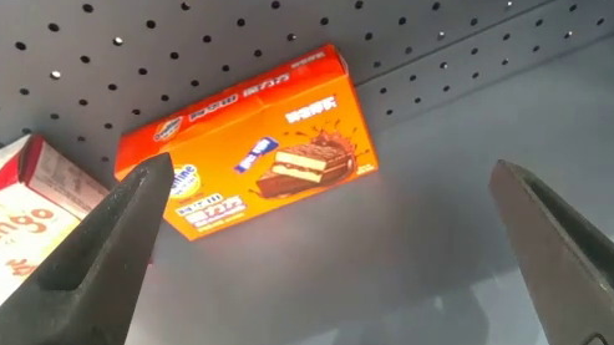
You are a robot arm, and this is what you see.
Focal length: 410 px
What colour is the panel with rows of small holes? Grey
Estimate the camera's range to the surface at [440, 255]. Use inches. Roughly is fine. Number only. 11
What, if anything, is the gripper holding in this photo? The gripper isn't holding anything.
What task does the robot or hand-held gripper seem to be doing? Reaching for a snack box on a shelf
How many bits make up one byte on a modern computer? Eight bits
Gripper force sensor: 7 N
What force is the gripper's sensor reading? The gripper's force sensor reads 7 N.
